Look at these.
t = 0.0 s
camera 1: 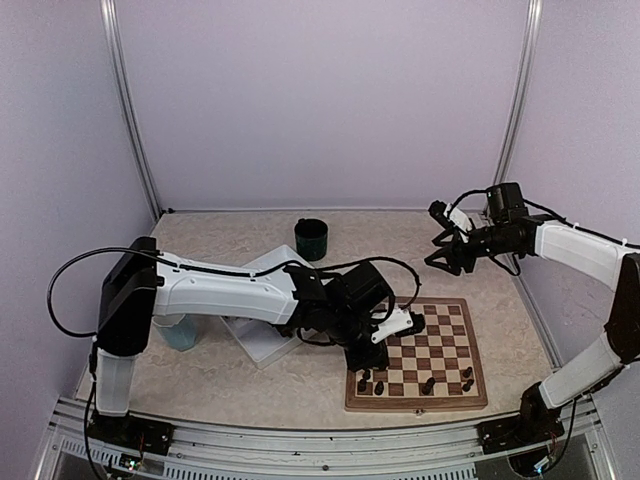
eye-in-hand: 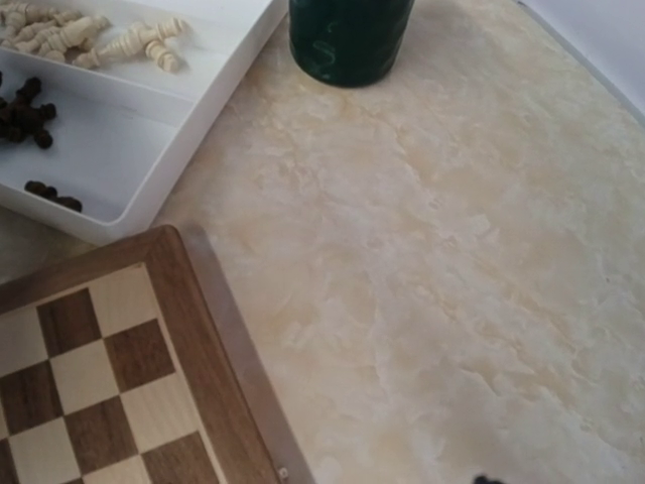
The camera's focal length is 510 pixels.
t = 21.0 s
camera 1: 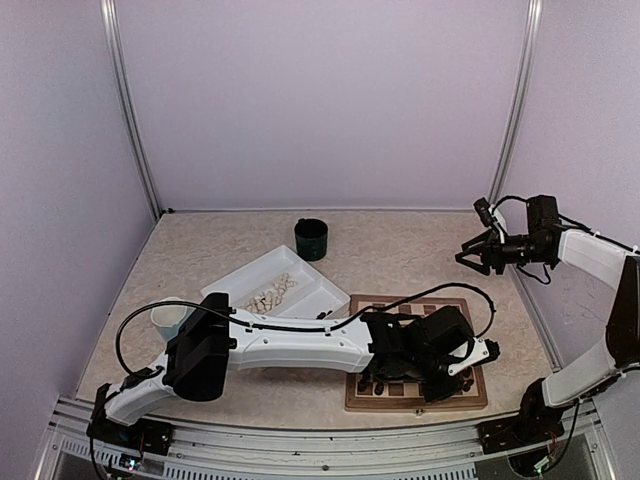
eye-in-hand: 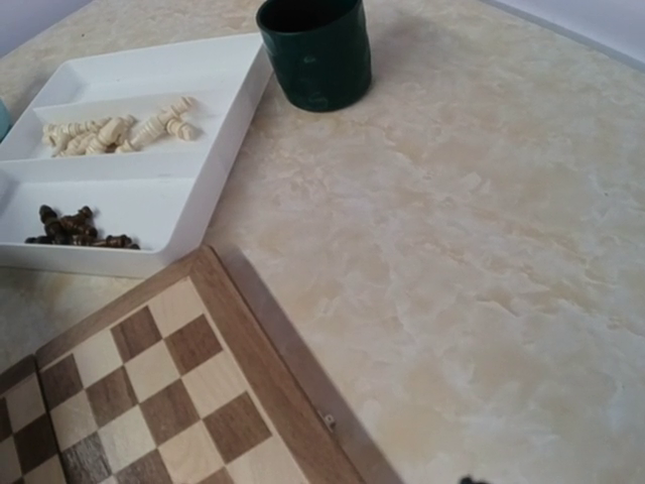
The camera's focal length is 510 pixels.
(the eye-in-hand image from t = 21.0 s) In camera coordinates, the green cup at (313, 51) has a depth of 38.6 centimeters.
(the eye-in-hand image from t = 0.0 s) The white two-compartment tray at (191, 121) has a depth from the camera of 30.9 centimeters.
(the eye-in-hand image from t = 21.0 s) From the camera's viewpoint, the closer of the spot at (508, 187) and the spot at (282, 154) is the spot at (508, 187).
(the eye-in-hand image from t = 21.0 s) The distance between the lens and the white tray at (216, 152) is 39.4 centimeters.
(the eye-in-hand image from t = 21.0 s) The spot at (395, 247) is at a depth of 34.2 centimeters.
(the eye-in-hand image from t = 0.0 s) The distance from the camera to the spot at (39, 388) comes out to 23.1 centimeters.
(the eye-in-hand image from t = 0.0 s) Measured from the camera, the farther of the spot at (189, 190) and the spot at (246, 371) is the spot at (189, 190).
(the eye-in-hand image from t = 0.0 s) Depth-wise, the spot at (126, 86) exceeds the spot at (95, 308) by 7.1 centimeters.
